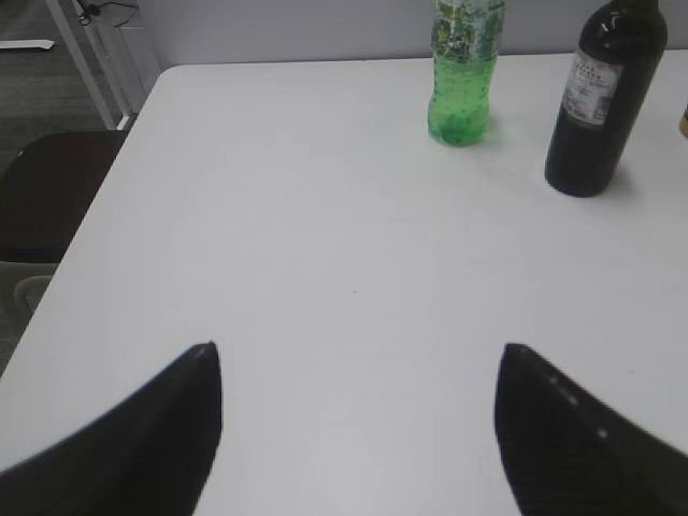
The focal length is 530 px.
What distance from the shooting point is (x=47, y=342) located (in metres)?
0.397

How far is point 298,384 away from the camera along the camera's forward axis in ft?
1.188

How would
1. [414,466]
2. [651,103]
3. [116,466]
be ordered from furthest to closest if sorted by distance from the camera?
[651,103] → [414,466] → [116,466]

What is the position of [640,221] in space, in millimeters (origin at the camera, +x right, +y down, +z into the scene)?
(246, -17, 447)

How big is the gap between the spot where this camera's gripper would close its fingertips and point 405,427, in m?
0.237

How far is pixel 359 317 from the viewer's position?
396 mm

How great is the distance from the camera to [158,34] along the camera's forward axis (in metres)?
0.640

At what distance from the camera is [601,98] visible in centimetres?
40.6

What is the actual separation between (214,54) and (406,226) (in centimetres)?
36.5

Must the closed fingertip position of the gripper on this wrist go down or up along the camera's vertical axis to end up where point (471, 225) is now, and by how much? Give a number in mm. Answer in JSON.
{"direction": "up", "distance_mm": 47}

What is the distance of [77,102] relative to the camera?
166.2 cm

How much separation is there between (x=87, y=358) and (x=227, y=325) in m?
0.101

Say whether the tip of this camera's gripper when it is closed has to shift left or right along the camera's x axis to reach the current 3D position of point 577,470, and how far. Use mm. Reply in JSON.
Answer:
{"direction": "right", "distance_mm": 34}

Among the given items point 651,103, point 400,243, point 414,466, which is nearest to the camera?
point 414,466

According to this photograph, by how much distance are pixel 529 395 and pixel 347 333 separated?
291 millimetres

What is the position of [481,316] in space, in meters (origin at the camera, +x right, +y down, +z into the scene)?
(0.099, 0.055, 0.391)

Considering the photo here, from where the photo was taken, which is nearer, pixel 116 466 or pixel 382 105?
pixel 116 466

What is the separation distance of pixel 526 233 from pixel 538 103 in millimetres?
197

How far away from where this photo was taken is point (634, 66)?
0.383 m

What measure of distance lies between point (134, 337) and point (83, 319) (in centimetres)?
4.8

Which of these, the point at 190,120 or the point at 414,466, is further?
the point at 190,120

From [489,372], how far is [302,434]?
0.433 ft

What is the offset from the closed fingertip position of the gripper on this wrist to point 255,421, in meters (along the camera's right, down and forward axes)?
(-0.062, 0.085, 0.226)

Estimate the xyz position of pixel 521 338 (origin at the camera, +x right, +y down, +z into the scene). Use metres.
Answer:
(0.124, 0.068, 0.378)

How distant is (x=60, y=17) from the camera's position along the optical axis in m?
1.262

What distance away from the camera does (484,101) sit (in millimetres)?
508

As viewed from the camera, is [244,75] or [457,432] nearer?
[457,432]
